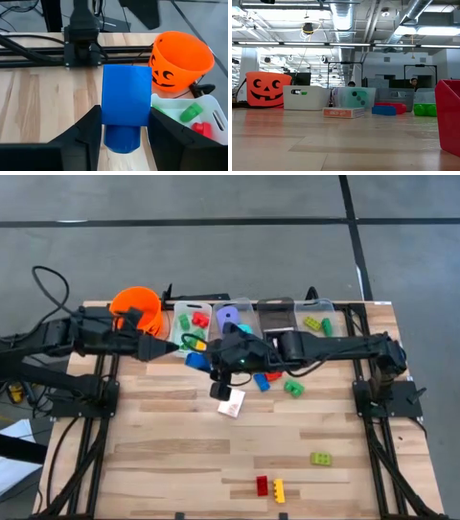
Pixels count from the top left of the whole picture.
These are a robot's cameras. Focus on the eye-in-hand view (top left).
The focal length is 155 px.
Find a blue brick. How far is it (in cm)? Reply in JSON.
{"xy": [126, 99], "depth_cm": 9.7}
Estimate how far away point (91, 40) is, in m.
0.461
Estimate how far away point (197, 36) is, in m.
2.312
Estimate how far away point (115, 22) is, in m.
1.941
